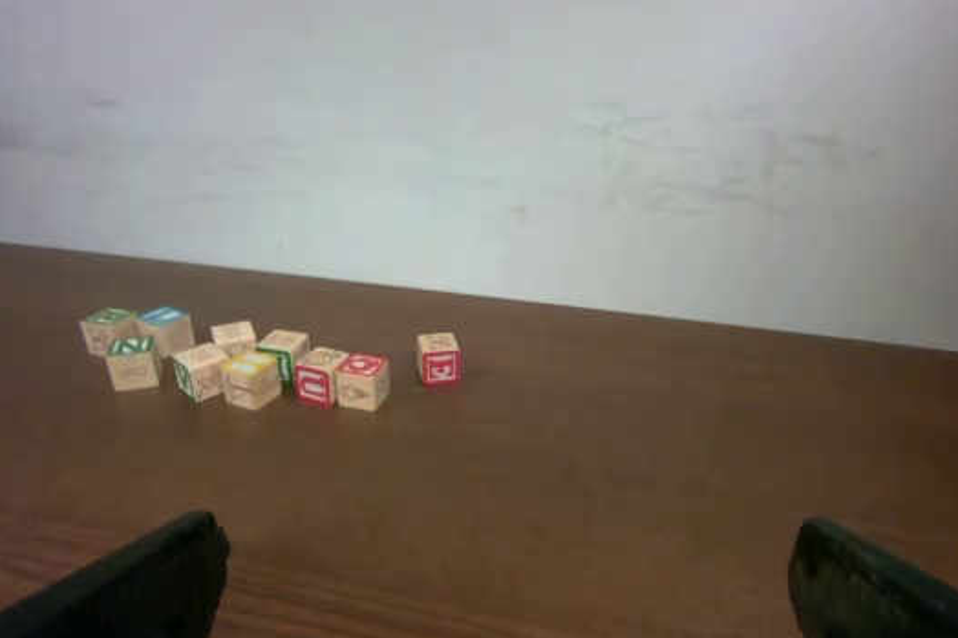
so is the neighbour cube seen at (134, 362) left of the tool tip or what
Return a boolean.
true
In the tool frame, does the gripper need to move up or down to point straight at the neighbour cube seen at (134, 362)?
It's down.
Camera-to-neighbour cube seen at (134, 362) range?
Looks like 44.0 cm.
